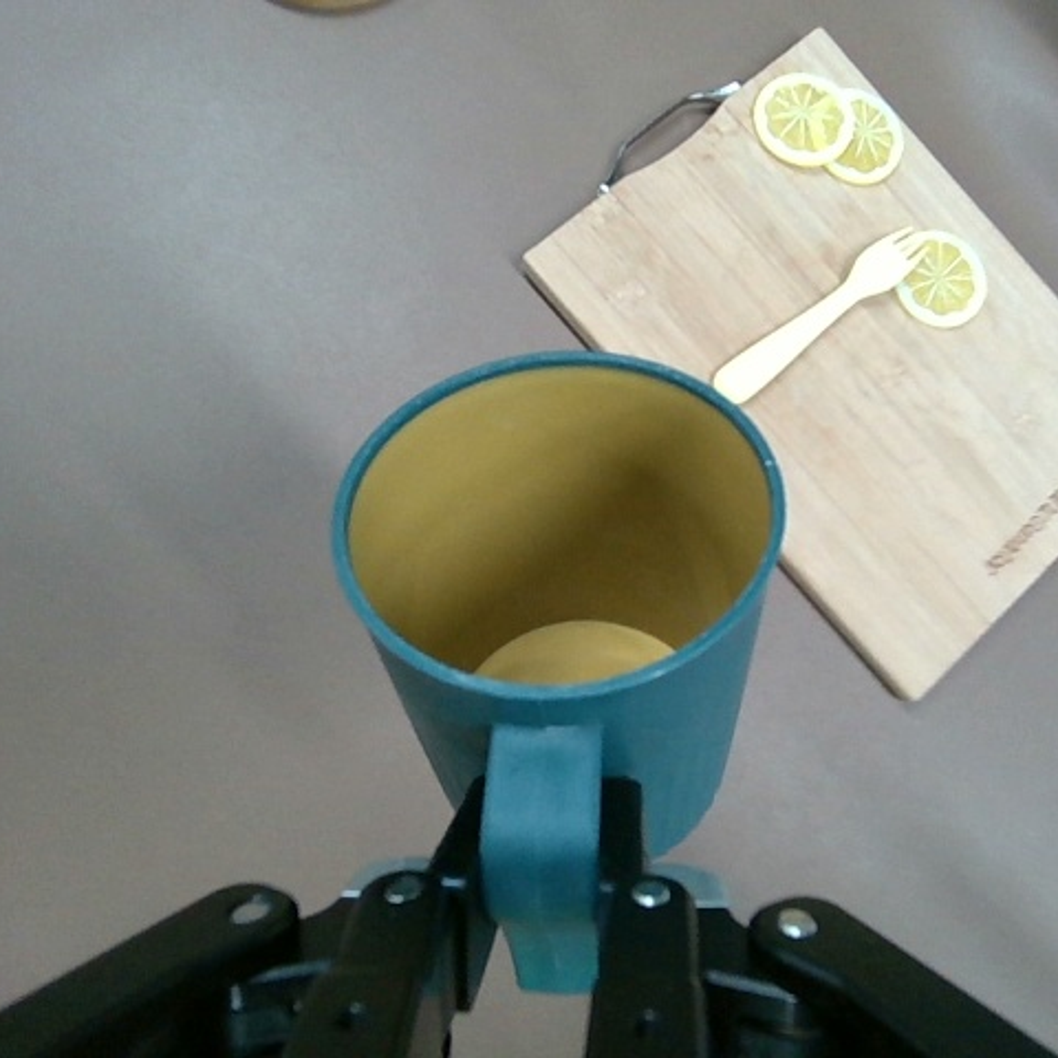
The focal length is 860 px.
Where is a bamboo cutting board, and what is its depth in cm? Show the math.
Pixel: (948, 457)
Opposite edges: (675, 152), (1041, 570)
Size in the image = √((1041 - 675)² + (570 - 152)²) = 556 px
Real size ≈ 32.0 cm
Depth = focal length × real size / size in the image = 860 × 32.0 / 556 = 49.5 cm
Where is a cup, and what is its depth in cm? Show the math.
Pixel: (558, 527)
Opposite edges: (487, 364), (693, 825)
Size in the image = √((693 - 487)² + (825 - 364)²) = 505 px
Real size ≈ 10.6 cm
Depth = focal length × real size / size in the image = 860 × 10.6 / 505 = 18.1 cm
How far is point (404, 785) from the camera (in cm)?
44.2
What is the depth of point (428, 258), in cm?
47.8
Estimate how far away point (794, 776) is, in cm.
47.1
